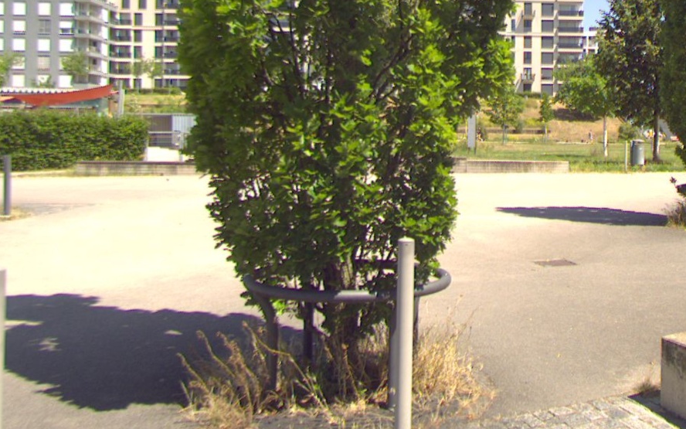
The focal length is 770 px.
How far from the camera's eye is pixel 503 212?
13.7 m

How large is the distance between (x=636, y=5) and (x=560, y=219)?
17.1 meters

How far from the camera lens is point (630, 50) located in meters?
26.2

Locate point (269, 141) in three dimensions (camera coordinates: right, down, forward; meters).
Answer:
(-0.38, -0.38, 4.22)

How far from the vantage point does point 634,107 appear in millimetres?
26753

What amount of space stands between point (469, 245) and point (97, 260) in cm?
457

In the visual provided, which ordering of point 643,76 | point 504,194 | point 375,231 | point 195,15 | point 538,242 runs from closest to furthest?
point 195,15, point 538,242, point 375,231, point 504,194, point 643,76

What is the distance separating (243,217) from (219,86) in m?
0.74

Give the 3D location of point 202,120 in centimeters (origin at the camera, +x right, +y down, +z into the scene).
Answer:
(-73, -48, 421)

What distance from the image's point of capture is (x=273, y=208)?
13.3 feet

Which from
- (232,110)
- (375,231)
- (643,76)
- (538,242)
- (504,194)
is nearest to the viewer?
(232,110)

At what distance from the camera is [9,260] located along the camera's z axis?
9.49 m

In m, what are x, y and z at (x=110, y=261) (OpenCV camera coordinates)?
(-2.60, 0.48, 9.43)

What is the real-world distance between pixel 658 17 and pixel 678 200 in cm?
425

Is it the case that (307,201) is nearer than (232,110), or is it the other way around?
(307,201)

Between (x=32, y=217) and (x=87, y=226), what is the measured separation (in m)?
1.50

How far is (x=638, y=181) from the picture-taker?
18.3 meters

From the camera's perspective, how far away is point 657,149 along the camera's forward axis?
89.7 feet

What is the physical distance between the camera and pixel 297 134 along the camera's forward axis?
12.9 feet

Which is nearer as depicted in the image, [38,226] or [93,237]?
[93,237]

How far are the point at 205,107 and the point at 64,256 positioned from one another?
20.4 ft

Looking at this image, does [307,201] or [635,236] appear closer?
[307,201]

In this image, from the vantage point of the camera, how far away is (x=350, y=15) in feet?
14.4
